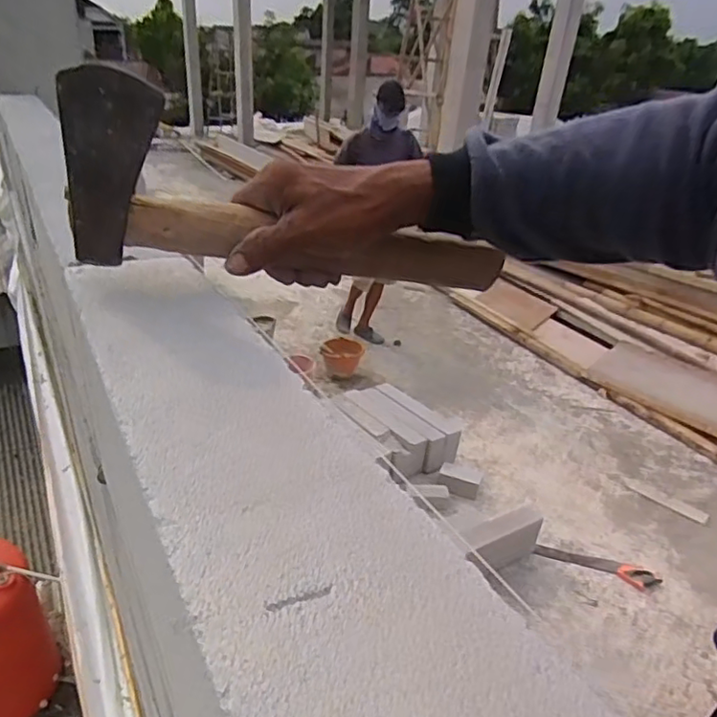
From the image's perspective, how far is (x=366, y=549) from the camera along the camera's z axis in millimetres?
206

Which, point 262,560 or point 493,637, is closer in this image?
point 493,637

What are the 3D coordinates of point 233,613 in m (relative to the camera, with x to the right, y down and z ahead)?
(-0.040, 0.080, 0.174)

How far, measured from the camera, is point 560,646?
2191 mm

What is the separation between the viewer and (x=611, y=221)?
42.6 cm

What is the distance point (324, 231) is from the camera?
41.1 centimetres

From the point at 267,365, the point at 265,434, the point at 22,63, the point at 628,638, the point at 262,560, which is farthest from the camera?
the point at 628,638

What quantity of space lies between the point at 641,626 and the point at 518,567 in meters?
0.52

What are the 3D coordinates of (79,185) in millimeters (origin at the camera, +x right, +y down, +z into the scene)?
(-176, -105, 381)

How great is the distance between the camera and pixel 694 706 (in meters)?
2.08

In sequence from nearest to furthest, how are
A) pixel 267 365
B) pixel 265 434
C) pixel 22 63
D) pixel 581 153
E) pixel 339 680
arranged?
1. pixel 339 680
2. pixel 265 434
3. pixel 267 365
4. pixel 581 153
5. pixel 22 63

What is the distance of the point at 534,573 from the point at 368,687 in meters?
2.67

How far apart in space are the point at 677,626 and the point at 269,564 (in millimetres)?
2772

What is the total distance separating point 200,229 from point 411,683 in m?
0.34

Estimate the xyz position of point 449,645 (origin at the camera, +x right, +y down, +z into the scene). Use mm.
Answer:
(27, 87, 171)

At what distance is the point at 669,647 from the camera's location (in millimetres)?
2319

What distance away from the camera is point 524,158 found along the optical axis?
1.365 ft

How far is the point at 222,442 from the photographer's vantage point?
25.8 centimetres

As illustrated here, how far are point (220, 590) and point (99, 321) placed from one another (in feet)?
0.81

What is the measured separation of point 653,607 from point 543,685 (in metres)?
2.78

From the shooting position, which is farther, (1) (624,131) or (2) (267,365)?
(1) (624,131)

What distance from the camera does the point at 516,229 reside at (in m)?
0.44

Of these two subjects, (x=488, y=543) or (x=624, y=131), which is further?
(x=488, y=543)
